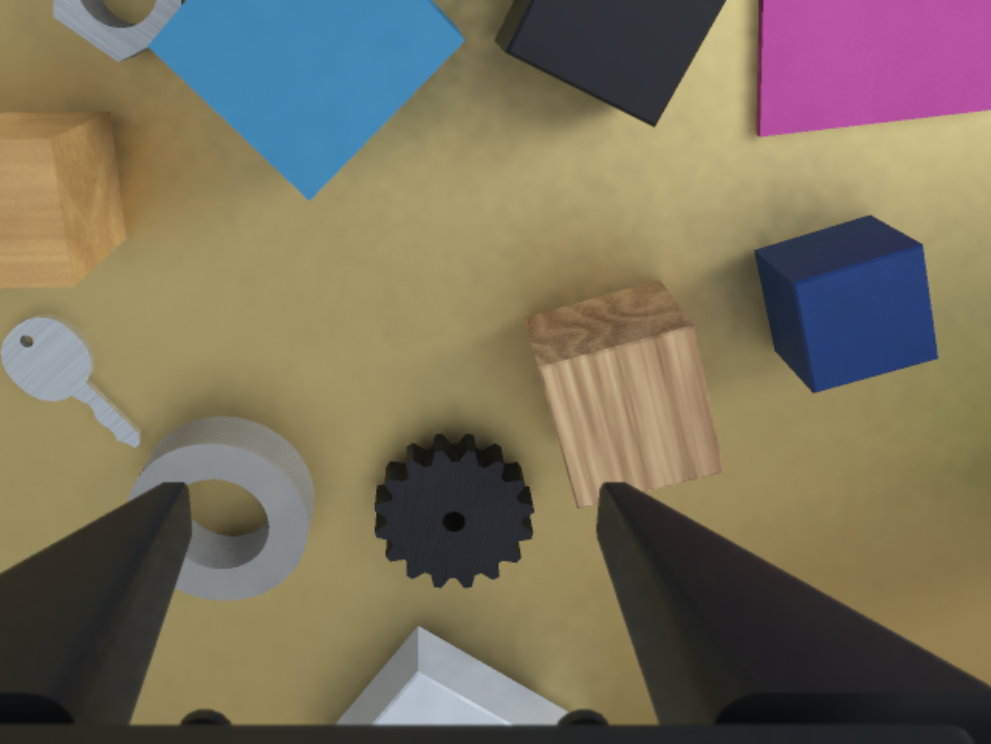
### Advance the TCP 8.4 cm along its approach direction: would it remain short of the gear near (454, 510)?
Yes

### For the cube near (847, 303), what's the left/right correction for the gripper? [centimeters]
Approximately 11.7 cm right.

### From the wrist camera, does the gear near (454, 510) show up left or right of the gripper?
Pretty sure it's right.

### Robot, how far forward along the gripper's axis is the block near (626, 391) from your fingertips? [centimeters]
10.5 cm in the pointing direction.

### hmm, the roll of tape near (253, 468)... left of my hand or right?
Should be left.

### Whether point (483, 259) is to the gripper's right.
Yes

